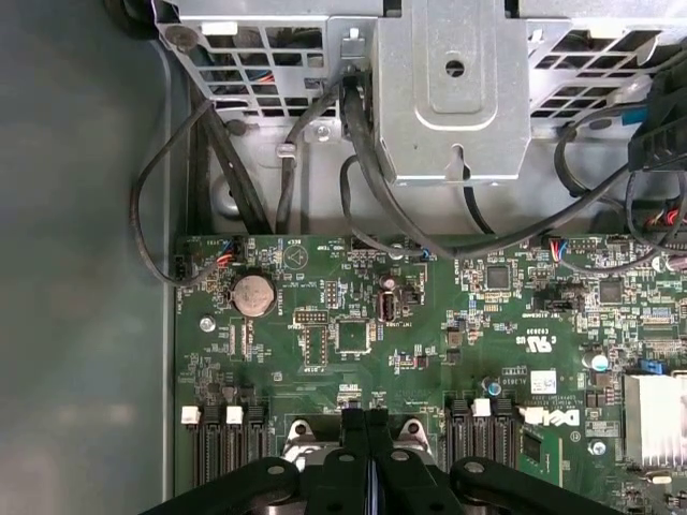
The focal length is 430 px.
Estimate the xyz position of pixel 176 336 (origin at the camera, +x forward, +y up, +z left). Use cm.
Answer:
(21.2, -3.7, 8.2)

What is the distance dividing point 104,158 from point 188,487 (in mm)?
159

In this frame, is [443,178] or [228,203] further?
[228,203]

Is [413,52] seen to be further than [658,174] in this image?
No

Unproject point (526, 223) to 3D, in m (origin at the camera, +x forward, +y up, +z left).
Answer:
(0.230, 0.021, -0.101)

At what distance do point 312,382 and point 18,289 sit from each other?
0.134 m

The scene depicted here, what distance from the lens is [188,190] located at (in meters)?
0.225

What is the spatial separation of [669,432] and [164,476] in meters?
0.244

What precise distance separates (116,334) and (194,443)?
77 millimetres

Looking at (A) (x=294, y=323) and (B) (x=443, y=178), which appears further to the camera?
(A) (x=294, y=323)

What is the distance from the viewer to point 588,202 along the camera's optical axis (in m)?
0.200

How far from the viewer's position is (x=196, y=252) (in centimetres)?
21.3

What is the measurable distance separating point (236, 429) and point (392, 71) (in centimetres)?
17.2

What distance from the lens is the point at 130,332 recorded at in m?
0.172

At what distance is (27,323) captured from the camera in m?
0.113

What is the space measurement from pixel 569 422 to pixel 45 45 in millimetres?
262

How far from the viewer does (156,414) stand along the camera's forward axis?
0.640 feet

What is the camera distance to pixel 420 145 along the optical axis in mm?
134

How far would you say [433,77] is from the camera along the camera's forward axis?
5.31 inches

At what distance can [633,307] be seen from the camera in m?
0.215

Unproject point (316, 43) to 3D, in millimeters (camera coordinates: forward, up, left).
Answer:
(153, 79, 9)

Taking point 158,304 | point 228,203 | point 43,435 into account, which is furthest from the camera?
point 228,203

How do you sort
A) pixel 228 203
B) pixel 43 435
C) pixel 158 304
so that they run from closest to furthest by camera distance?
pixel 43 435 → pixel 158 304 → pixel 228 203
